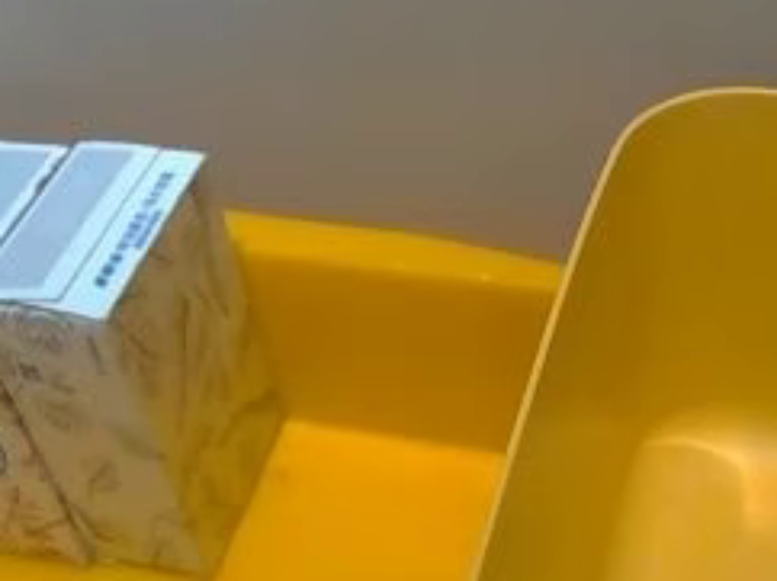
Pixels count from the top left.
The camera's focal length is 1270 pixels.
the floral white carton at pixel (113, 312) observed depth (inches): 10.8
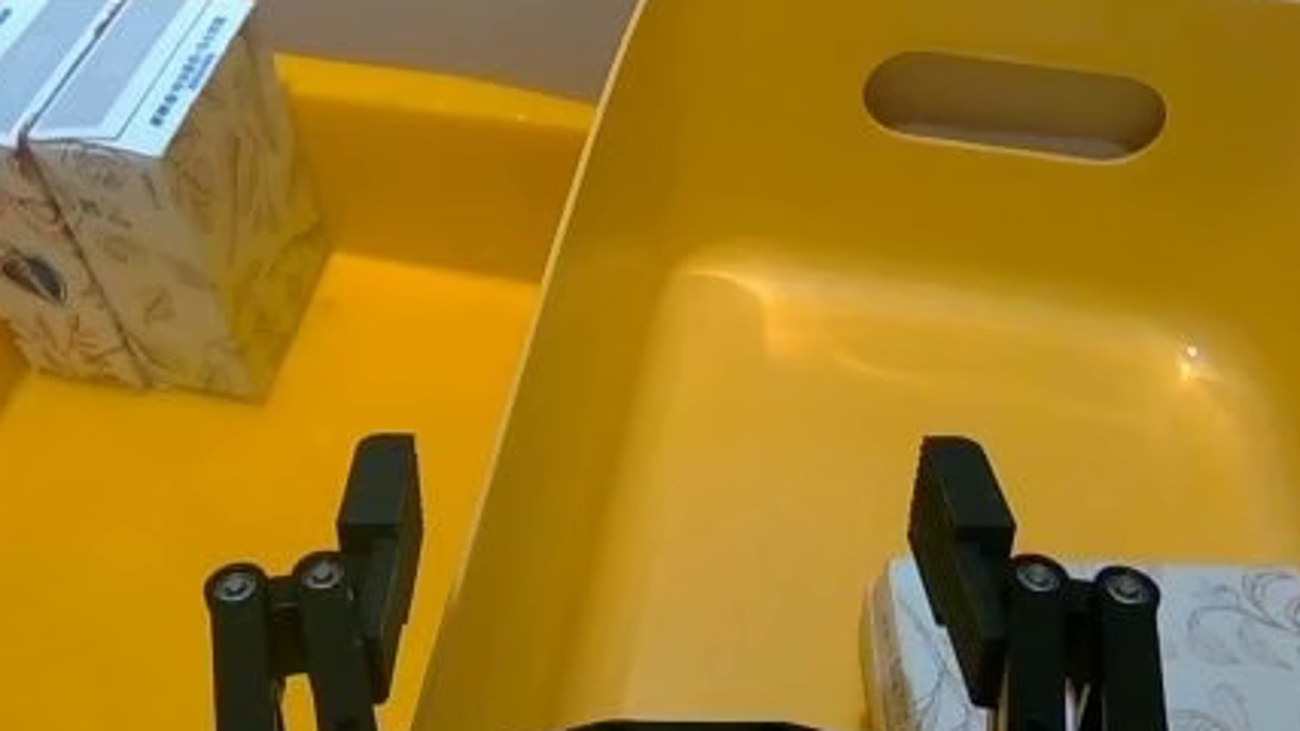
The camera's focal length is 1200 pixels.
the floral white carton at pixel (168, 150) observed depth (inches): 10.8
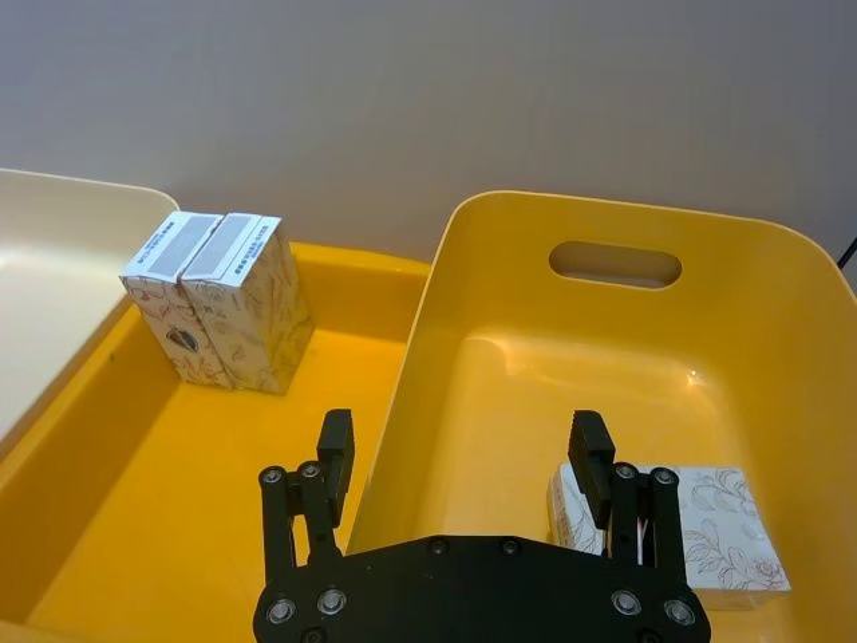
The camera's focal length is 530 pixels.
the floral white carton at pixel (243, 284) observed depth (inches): 10.8
